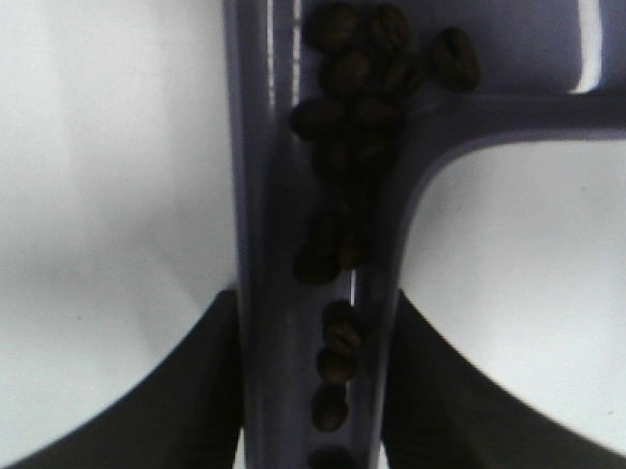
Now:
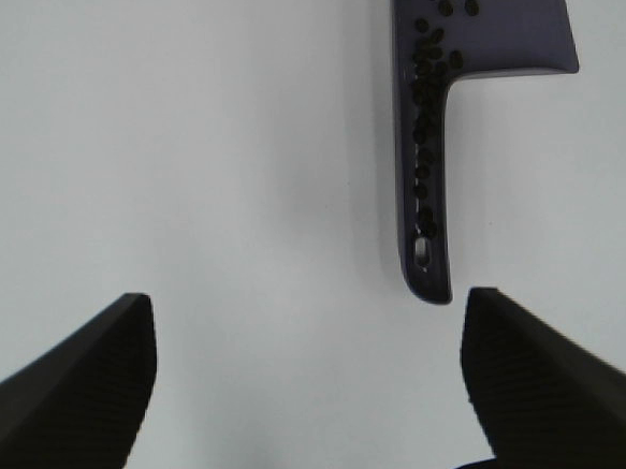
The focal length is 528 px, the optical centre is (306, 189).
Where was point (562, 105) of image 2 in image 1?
out of view
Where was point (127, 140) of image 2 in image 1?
out of view
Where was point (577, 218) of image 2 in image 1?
out of view
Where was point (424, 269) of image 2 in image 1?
out of view
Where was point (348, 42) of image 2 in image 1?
out of view
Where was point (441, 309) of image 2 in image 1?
out of view
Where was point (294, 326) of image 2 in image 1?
out of view
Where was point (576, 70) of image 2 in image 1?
out of view
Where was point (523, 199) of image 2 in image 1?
out of view
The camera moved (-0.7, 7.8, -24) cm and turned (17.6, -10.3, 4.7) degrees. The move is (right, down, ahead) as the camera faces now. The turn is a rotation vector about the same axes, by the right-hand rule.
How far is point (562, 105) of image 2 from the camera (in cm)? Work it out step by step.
In image 1: out of view, so can't triangulate
Depth ≈ 34.6 cm
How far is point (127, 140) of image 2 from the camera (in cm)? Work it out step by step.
In image 1: out of view, so can't triangulate
Depth ≈ 35.9 cm
